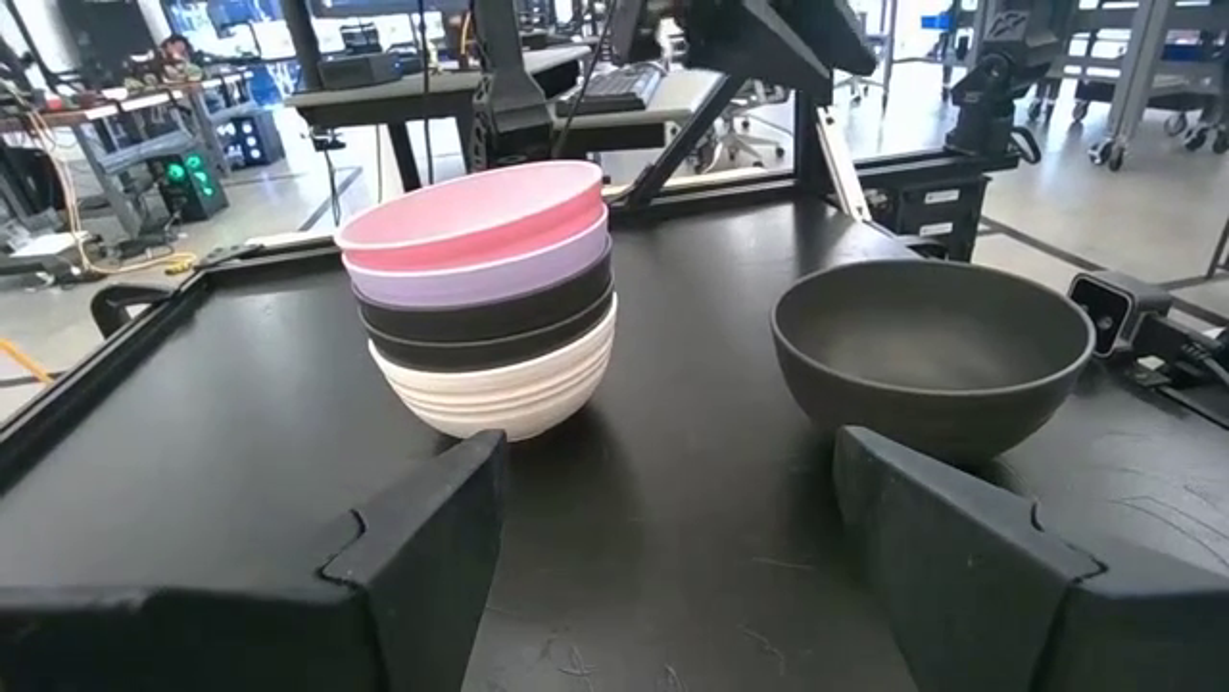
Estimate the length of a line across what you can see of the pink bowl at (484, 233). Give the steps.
True size ≈ 12.8 cm
Opposite edges: (344, 252), (599, 188)
Size in pixels = sqrt((599 - 344)^2 + (252 - 188)^2) = 263 px
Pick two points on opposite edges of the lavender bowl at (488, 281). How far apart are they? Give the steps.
True size ≈ 12.6 cm
Opposite edges: (357, 290), (605, 244)
Size in pixels = sqrt((605 - 357)^2 + (290 - 244)^2) = 252 px
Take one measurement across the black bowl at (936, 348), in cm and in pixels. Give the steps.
True size ≈ 14.1 cm
Opposite edges: (775, 313), (1068, 391)
Size in pixels = sqrt((1068 - 775)^2 + (391 - 313)^2) = 303 px
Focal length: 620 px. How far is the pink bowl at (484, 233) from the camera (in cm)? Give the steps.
Distance = focal length * true size / size in pixels = 620 * 12.8 / 263 = 30.2 cm
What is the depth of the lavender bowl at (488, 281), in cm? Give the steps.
Distance = focal length * true size / size in pixels = 620 * 12.6 / 252 = 31.0 cm
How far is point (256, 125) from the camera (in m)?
5.329
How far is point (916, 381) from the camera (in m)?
0.371
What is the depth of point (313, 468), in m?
0.382
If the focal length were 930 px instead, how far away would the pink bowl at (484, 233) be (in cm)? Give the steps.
Distance = focal length * true size / size in pixels = 930 * 12.8 / 263 = 45.3 cm
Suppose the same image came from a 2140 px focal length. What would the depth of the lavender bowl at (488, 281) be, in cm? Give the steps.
Distance = focal length * true size / size in pixels = 2140 * 12.6 / 252 = 107.0 cm
